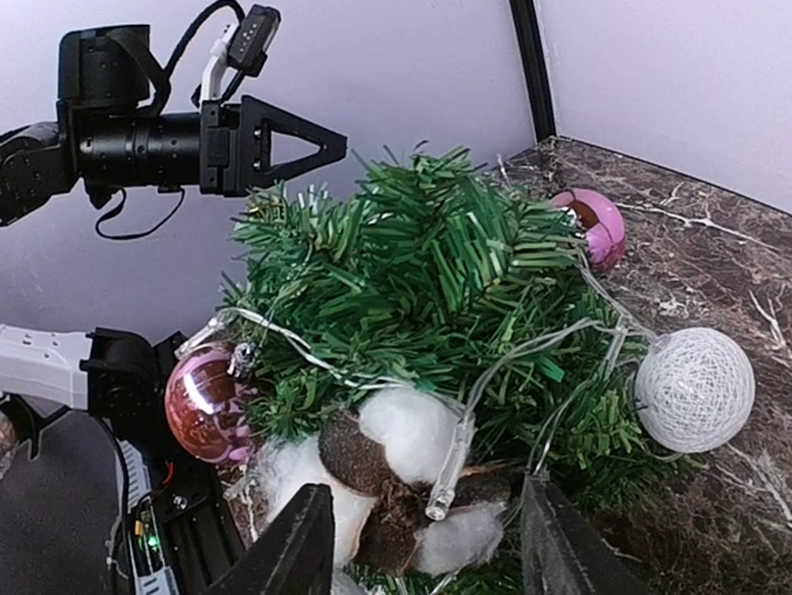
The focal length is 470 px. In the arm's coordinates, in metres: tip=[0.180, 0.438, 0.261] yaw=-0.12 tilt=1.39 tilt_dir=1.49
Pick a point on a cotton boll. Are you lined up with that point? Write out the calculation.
Cotton boll: at (400, 417)
Where the gripper would land if lowered vertically: (454, 549)
Offset right in the image ~ -0.008 m
Offset up in the image ~ 0.027 m
Image right, in the arm's axes = (cos(yaw), sin(yaw)) = (cos(-0.12), sin(-0.12)) = (0.993, -0.120)
Image up, in the arm's axes = (-sin(yaw), cos(yaw)) = (0.120, 0.993)
Move = offset right * image right + offset up * image up = -0.008 * (0.993, -0.120) + 0.027 * (0.120, 0.993) = (-0.005, 0.028) m
Target = tip + move = (0.180, 0.438) + (-0.005, 0.028) = (0.175, 0.466) m
Distance to move = sqrt((-0.005)**2 + 0.028**2) = 0.028 m
Lined up (within 0.02 m)? 0.028 >= 0.02, so no
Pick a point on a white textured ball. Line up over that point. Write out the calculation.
White textured ball: at (695, 381)
Where the gripper would land if lowered vertically: (454, 549)
Offset right in the image ~ 0.087 m
Offset up in the image ~ 0.048 m
Image right, in the arm's axes = (cos(yaw), sin(yaw)) = (cos(-0.12), sin(-0.12)) = (0.993, -0.120)
Image up, in the arm's axes = (-sin(yaw), cos(yaw)) = (0.120, 0.993)
Move = offset right * image right + offset up * image up = 0.087 * (0.993, -0.120) + 0.048 * (0.120, 0.993) = (0.092, 0.037) m
Target = tip + move = (0.180, 0.438) + (0.092, 0.037) = (0.272, 0.475) m
Distance to move = sqrt(0.092**2 + 0.037**2) = 0.099 m
Lined up before moving (within 0.02 m)? 0.099 >= 0.02, so no
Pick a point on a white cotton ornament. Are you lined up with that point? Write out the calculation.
White cotton ornament: at (291, 465)
Where the gripper would land if lowered vertically: (454, 549)
Offset right in the image ~ -0.044 m
Offset up in the image ~ 0.021 m
Image right, in the arm's axes = (cos(yaw), sin(yaw)) = (cos(-0.12), sin(-0.12)) = (0.993, -0.120)
Image up, in the arm's axes = (-sin(yaw), cos(yaw)) = (0.120, 0.993)
Move = offset right * image right + offset up * image up = -0.044 * (0.993, -0.120) + 0.021 * (0.120, 0.993) = (-0.041, 0.026) m
Target = tip + move = (0.180, 0.438) + (-0.041, 0.026) = (0.139, 0.464) m
Distance to move = sqrt((-0.041)**2 + 0.026**2) = 0.049 m
Lined up (within 0.02 m)? 0.049 >= 0.02, so no
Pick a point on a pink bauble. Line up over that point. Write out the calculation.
Pink bauble: at (600, 218)
Where the gripper would land if lowered vertically: (454, 549)
Offset right in the image ~ 0.079 m
Offset up in the image ~ 0.145 m
Image right, in the arm's axes = (cos(yaw), sin(yaw)) = (cos(-0.12), sin(-0.12)) = (0.993, -0.120)
Image up, in the arm's axes = (-sin(yaw), cos(yaw)) = (0.120, 0.993)
Move = offset right * image right + offset up * image up = 0.079 * (0.993, -0.120) + 0.145 * (0.120, 0.993) = (0.096, 0.135) m
Target = tip + move = (0.180, 0.438) + (0.096, 0.135) = (0.276, 0.573) m
Distance to move = sqrt(0.096**2 + 0.135**2) = 0.166 m
Lined up before moving (within 0.02 m)? 0.166 >= 0.02, so no
